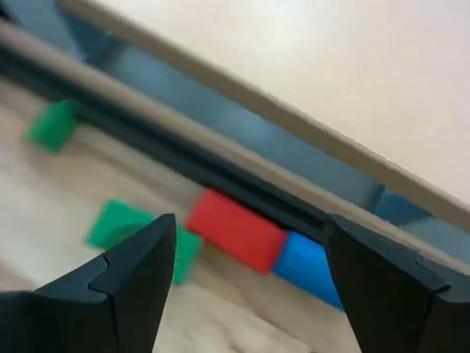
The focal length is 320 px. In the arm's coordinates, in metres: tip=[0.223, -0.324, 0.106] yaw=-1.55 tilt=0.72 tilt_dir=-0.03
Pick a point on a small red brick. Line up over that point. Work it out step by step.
Small red brick: pixel (237, 232)
Where the gripper would land: (237, 262)
Error right in the picture ≈ -0.001 m
Error up in the picture ≈ 0.018 m
Picture right, in the arm's axes = (cos(yaw), sin(yaw)) = (cos(-1.55), sin(-1.55)) = (0.021, -1.000)
Picture up, in the arm's axes = (-sin(yaw), cos(yaw)) = (1.000, 0.021)
Move = error right × picture right + error up × picture up = -0.001 × (0.021, -1.000) + 0.018 × (1.000, 0.021) = (0.018, 0.001) m
New position = tip + move = (0.223, -0.324) + (0.018, 0.001) = (0.241, -0.323) m
Distance to move = √(0.018² + 0.001²) = 0.018 m
Lined up already (within 0.02 m)? 0.018 < 0.02, so yes
